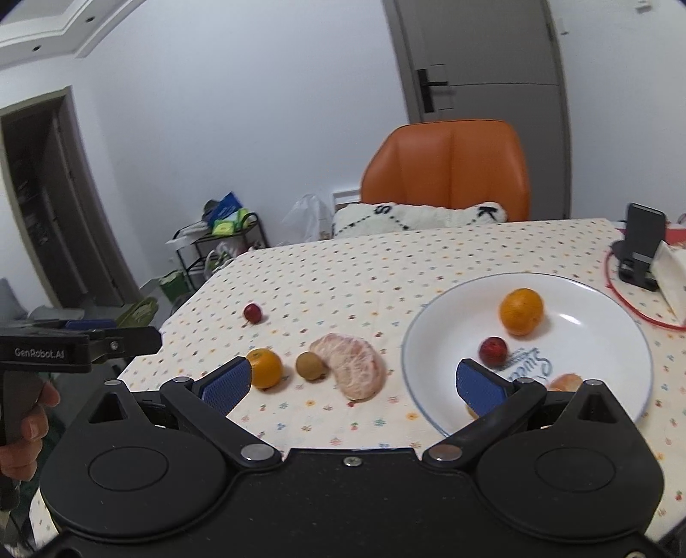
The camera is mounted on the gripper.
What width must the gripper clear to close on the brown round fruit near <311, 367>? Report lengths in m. It measures about 0.027 m.
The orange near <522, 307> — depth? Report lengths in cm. 24.8 cm from the camera.
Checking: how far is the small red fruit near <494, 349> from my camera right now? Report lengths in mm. About 237 mm from the camera.
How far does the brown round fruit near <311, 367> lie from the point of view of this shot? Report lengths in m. Around 0.279 m.
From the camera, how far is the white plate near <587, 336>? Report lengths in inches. It's about 8.9 in away.
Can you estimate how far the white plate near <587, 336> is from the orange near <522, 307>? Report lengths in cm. I'd say 7.1 cm.
